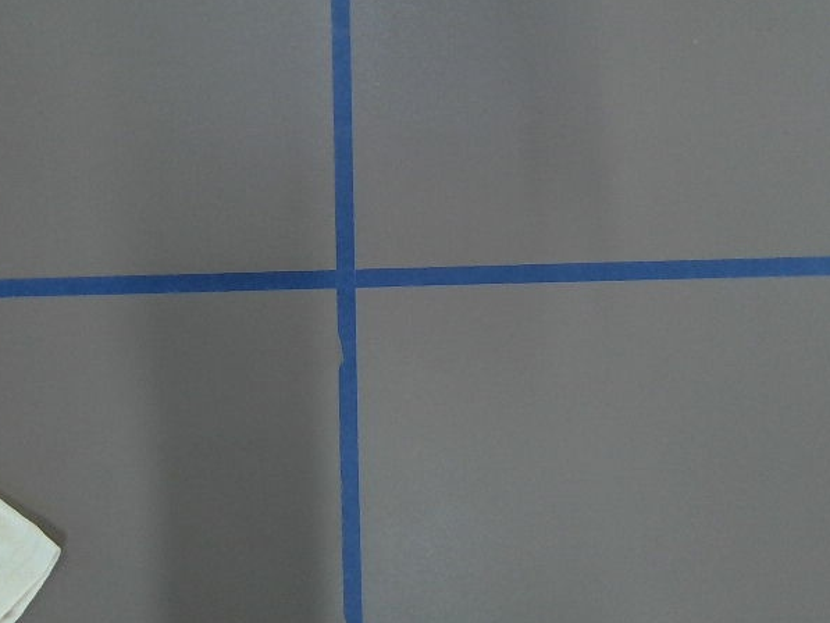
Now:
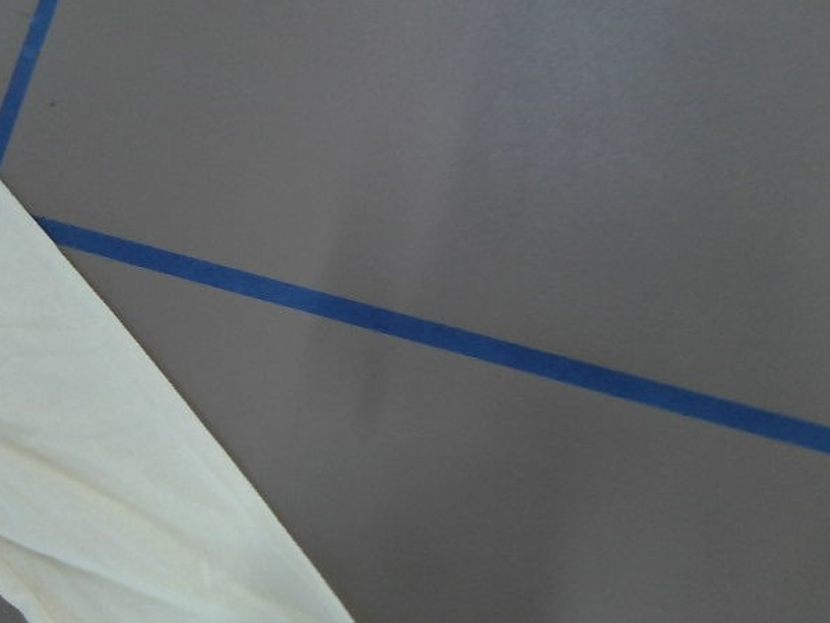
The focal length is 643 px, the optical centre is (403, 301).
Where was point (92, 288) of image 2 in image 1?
out of view
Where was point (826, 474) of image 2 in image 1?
[298, 303]
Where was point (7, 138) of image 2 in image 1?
out of view
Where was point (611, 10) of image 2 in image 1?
[67, 6]
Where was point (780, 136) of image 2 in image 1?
[210, 72]
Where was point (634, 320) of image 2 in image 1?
[145, 235]
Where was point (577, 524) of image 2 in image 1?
[145, 389]
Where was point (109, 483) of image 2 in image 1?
out of view
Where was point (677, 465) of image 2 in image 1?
[200, 327]
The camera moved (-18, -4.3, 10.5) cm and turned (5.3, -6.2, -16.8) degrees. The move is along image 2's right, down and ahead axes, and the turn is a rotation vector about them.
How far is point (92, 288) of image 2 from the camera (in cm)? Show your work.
Match in image 1: out of view, so can't triangulate
Depth ~ 28.1 cm
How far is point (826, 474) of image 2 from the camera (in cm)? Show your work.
Match in image 1: (298, 303)
Lens distortion: small
With the camera's turn undone = (298, 303) rotated by (-5.3, 6.2, 16.8) degrees = (363, 341)
Disparity in x = 363 - 826 = -463 px
Pixels from centre = 363 - 403 = -40 px
Depth = (focal length * move right - pixels from centre * move ahead) / disparity = (643 * (-18) - (-40) * 10.5) / (-463) = (-11574 - (-420)) / (-463) = -11154 / (-463) = 24.1 cm
